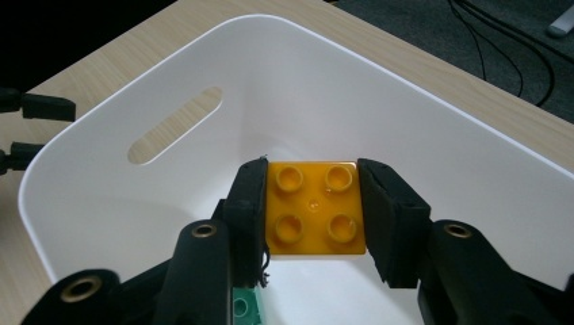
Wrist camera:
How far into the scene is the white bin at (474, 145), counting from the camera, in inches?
6.0 inches.

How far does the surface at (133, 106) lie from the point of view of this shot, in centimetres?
18.1 centimetres.

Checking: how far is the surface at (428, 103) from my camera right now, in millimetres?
156 millimetres.

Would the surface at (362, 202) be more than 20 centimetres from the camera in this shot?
No.

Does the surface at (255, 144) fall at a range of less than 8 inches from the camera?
No.

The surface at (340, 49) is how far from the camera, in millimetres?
174 millimetres.

